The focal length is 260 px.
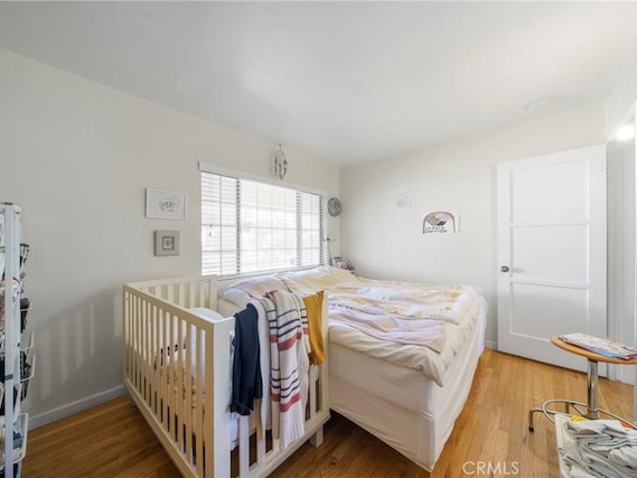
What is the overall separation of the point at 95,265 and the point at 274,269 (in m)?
1.87

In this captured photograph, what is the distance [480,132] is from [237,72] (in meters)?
2.78

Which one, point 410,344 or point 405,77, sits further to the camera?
point 405,77

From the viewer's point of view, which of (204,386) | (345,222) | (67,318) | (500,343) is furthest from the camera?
(345,222)

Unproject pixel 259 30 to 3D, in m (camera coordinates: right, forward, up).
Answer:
(-0.35, 1.52, 1.23)

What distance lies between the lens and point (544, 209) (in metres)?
2.74

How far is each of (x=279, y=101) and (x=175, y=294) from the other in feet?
6.56

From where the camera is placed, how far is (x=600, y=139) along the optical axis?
8.36ft

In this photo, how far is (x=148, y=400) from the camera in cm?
167

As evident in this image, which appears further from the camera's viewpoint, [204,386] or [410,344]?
[410,344]

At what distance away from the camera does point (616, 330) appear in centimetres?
244

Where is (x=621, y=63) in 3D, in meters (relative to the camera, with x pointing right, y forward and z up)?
(2.20, 1.97, 1.28)

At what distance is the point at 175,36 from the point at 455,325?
2592mm

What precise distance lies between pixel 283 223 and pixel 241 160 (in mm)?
1001

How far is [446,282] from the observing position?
3.39m

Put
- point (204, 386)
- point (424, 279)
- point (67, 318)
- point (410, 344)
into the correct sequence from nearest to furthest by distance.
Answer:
point (204, 386) → point (410, 344) → point (67, 318) → point (424, 279)

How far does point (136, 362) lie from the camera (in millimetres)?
1815

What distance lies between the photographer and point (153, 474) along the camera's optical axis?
1389 millimetres

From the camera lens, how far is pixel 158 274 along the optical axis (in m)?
2.31

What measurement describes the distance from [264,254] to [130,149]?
176 cm

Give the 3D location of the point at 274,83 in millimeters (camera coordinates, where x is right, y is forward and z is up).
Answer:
(-350, 2035, 1229)

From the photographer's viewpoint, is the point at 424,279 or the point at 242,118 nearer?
the point at 242,118

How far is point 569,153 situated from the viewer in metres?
2.60
